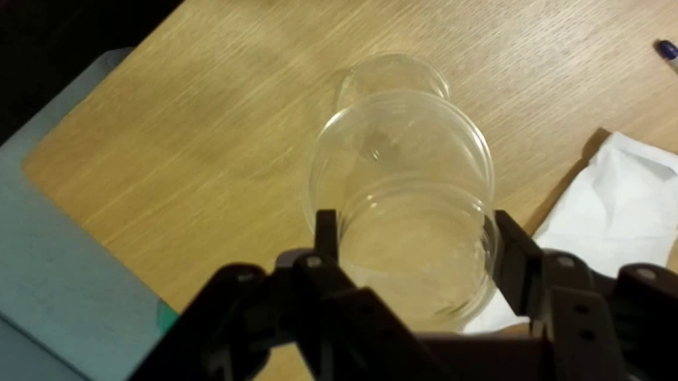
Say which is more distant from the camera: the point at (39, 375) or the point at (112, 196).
The point at (39, 375).
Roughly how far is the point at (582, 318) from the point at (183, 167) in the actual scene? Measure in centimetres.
33.4 centimetres.
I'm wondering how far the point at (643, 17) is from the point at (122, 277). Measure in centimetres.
76.4 centimetres.
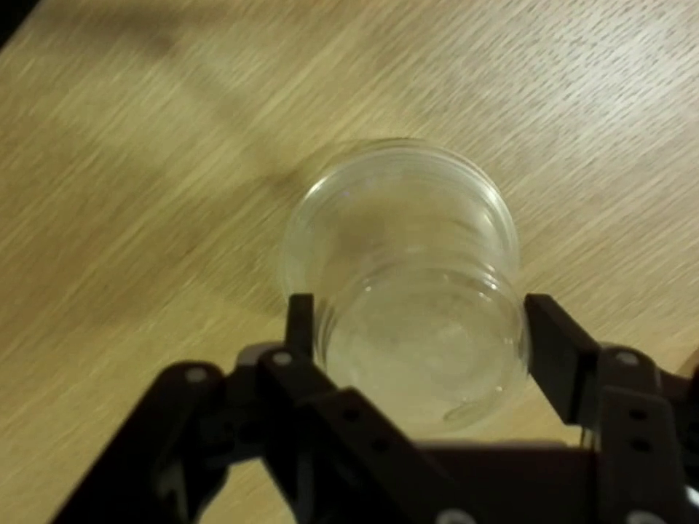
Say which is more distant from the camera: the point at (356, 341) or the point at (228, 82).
The point at (228, 82).
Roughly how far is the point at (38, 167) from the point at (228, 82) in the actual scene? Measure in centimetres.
8.7 centimetres.
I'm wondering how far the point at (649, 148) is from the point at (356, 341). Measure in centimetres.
15.9 centimetres.
